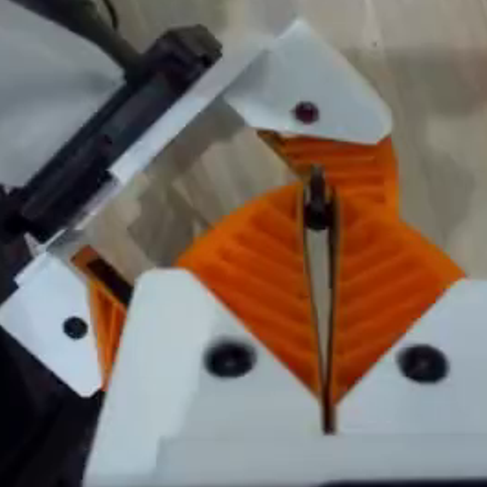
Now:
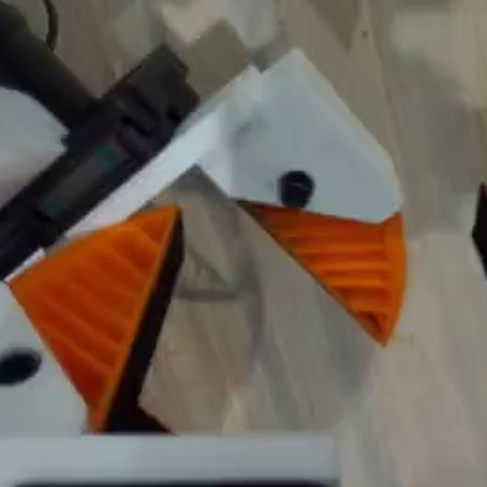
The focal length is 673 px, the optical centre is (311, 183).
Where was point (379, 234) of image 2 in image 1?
[377, 161]
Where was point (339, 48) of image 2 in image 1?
[354, 57]
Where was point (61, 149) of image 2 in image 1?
[120, 83]
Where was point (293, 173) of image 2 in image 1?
[302, 104]
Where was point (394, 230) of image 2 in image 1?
[388, 157]
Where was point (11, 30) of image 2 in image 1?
[83, 8]
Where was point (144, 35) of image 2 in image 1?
hidden
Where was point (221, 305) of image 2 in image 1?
hidden
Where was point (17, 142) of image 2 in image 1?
[93, 71]
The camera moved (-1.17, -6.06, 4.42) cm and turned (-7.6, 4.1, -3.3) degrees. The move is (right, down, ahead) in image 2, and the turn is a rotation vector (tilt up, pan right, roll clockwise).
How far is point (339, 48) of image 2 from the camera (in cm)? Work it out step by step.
Same point in image 1: (354, 57)
Lens distortion: small
Without the rotation = (354, 57) rotated by (7.6, -4.1, 3.3) degrees = (316, -36)
Parallax in y = -36 − 48 = -84 px
Pixels from centre = -36 − 183 = -219 px
Depth = (focal length × move down − pixels from centre × move ahead) / parallax = (673 × (-6.06) − (-219) × 4.42) / (-84) = (-4078.38 − (-967.98)) / (-84) = -3110.4 / (-84) = 37.0 cm
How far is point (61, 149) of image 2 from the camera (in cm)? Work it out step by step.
Same point in image 1: (120, 83)
Lens distortion: small
Without the rotation = (120, 83) rotated by (7.6, -4.1, 3.3) degrees = (69, -27)
Parallax in y = -27 − 149 = -176 px
Pixels from centre = -27 − 183 = -210 px
Depth = (focal length × move down − pixels from centre × move ahead) / parallax = (673 × (-6.06) − (-210) × 4.42) / (-176) = (-4078.38 − (-928.2)) / (-176) = -3150.18 / (-176) = 17.9 cm
